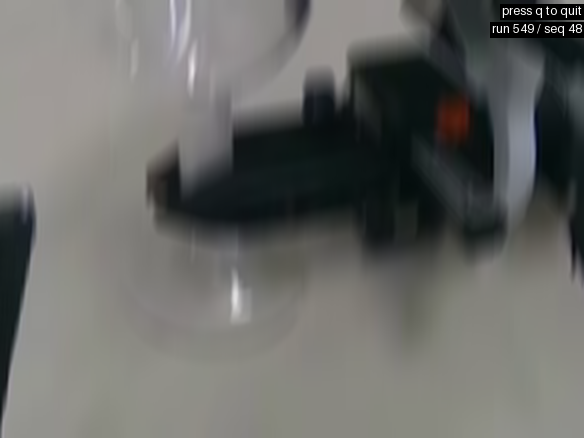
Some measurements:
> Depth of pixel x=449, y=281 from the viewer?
28.5cm
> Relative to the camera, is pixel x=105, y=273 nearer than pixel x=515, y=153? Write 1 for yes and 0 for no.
0
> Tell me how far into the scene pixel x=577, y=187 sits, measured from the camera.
26.5cm
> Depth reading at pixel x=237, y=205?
24.4cm
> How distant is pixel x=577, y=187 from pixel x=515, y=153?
4.0cm
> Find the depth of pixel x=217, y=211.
24.4cm
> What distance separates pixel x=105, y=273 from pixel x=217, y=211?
5.6cm
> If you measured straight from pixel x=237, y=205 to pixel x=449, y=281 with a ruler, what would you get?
8.7cm
